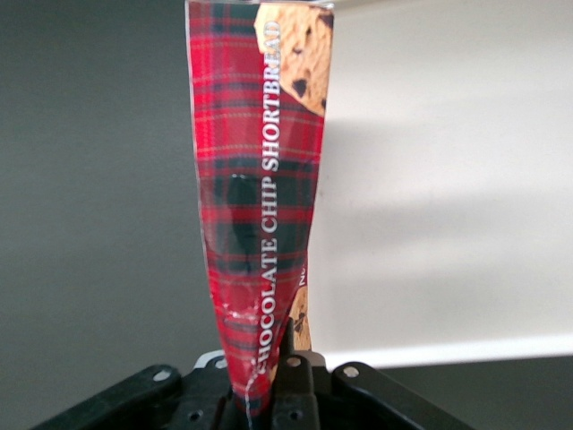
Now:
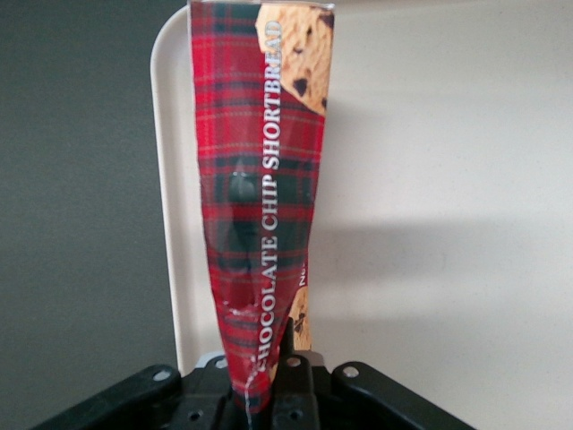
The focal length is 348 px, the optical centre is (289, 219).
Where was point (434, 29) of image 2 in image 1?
[413, 19]
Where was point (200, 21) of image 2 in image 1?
on the gripper
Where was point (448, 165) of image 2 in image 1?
[430, 123]
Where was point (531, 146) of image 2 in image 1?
[493, 103]
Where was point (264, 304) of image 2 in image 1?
moved
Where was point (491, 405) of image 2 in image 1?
[472, 301]
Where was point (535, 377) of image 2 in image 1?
[504, 278]
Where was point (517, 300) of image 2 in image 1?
[487, 221]
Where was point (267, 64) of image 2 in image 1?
moved
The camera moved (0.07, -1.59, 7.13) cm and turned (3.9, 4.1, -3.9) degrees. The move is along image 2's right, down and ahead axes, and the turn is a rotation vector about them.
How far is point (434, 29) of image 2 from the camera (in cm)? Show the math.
Same point in image 1: (413, 19)
Lens distortion: small
With the camera's turn undone = (413, 19) rotated by (-3.9, -4.1, 3.9) degrees = (394, 61)
Disparity in x = 394 - 434 = -40 px
Pixels from centre = 394 - 289 = 105 px
Depth = (focal length * move right - pixels from centre * move ahead) / disparity = (348 * 0.07 - 105 * 7.13) / (-40) = (24.36 - 748.65) / (-40) = -724.29 / (-40) = 18.1 cm
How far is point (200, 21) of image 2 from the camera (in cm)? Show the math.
Same point in image 1: it moves with the camera, so can't triangulate
Depth ≈ 7.4 cm
